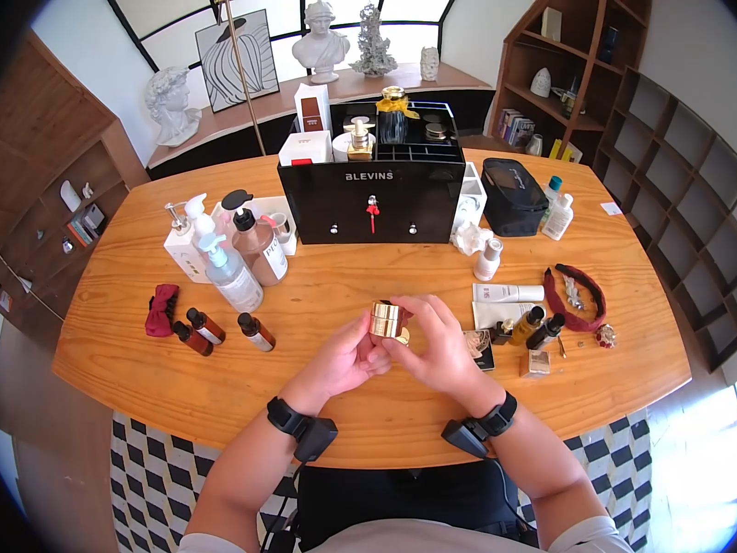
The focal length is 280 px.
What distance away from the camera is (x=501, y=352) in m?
0.420

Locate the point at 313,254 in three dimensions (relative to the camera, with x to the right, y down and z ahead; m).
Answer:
(-0.111, -0.045, 0.565)

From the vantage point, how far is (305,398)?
0.336 meters

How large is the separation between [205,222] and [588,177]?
1.082 metres

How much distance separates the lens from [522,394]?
37.9cm

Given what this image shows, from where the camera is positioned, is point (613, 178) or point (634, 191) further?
point (613, 178)

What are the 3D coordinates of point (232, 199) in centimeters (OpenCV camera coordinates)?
(-21.0, -11.6, 38.8)

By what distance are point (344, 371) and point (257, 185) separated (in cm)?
52.2

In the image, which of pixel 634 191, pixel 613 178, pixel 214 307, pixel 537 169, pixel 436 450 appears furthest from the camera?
pixel 613 178

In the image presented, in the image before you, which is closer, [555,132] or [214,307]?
[214,307]

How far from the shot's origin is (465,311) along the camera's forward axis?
1.533ft

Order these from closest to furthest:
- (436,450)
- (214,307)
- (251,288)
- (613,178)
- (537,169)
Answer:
(436,450)
(251,288)
(214,307)
(537,169)
(613,178)

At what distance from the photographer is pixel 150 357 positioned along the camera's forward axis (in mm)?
433

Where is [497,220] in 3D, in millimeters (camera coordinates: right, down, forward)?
(274, -120, 555)

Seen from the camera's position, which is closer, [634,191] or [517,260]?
[517,260]

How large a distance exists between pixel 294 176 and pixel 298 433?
1.941 ft

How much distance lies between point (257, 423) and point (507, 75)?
2578mm

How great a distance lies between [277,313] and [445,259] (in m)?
0.332

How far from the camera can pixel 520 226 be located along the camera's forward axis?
54.9 centimetres

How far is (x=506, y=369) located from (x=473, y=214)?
0.981 ft

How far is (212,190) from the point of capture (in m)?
0.675

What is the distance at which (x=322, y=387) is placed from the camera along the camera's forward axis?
336mm

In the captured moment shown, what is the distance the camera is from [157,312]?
457 millimetres
